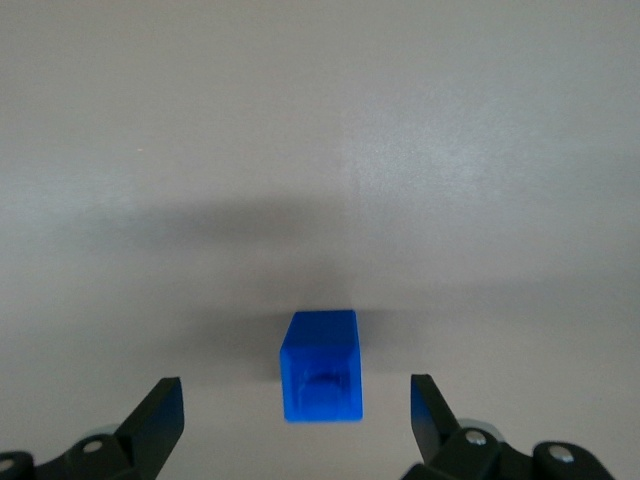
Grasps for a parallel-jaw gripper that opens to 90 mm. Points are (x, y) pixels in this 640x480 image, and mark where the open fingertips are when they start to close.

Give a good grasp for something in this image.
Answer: [[271, 365], [377, 362]]

